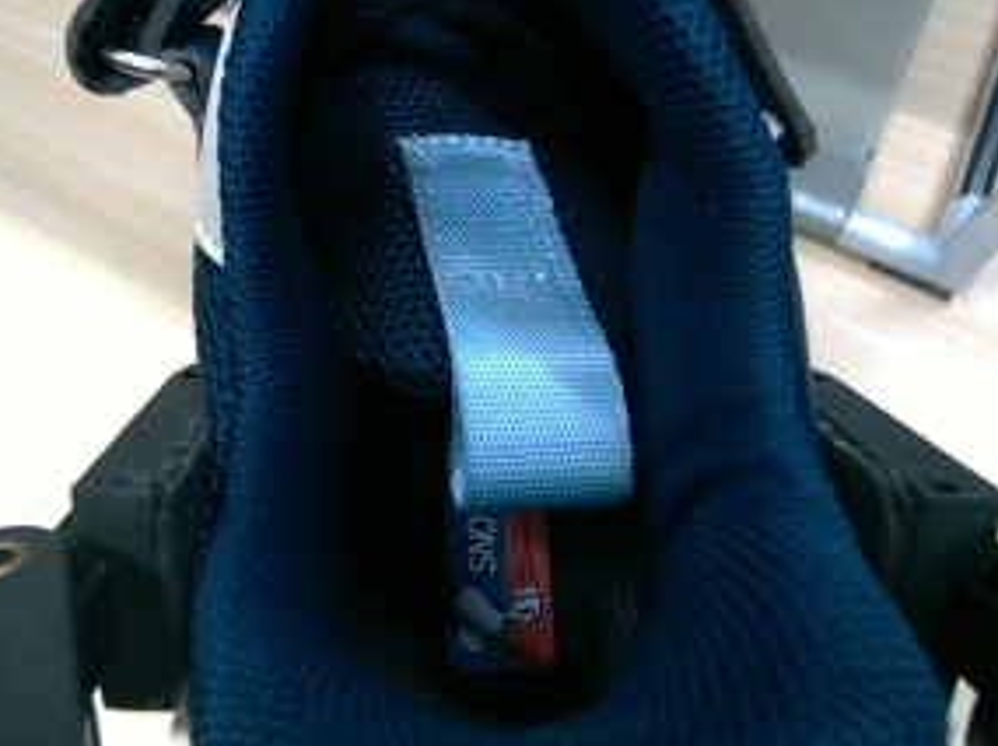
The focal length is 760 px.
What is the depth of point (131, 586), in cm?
6.8
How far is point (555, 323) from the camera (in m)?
0.083
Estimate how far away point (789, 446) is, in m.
0.072
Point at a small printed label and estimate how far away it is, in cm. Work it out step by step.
Position in the image: (502, 642)
Edge pixels: (502, 513), (502, 670)
Size in the image = 670 - 513 = 157 px
True size: about 1.7 cm
Depth = focal length * true size / size in the image = 760 * 1.7 / 157 = 8.2 cm
